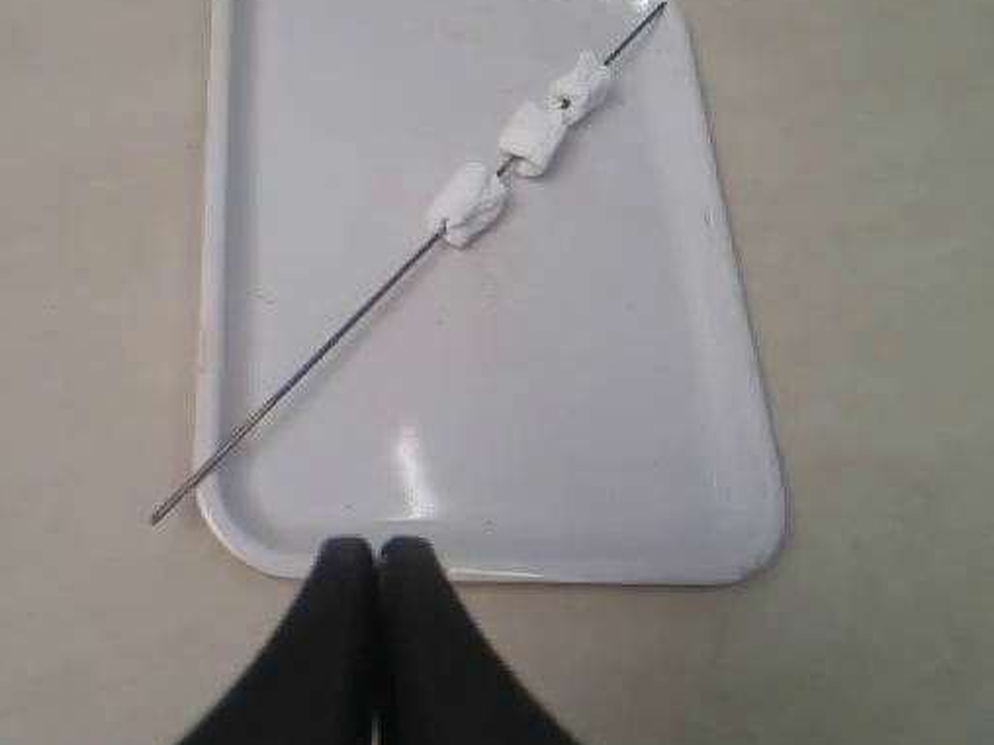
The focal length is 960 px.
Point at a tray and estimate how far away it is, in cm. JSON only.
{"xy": [568, 433], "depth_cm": 32.9}
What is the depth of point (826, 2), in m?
0.462
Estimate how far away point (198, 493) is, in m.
0.284
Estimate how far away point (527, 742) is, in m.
0.074
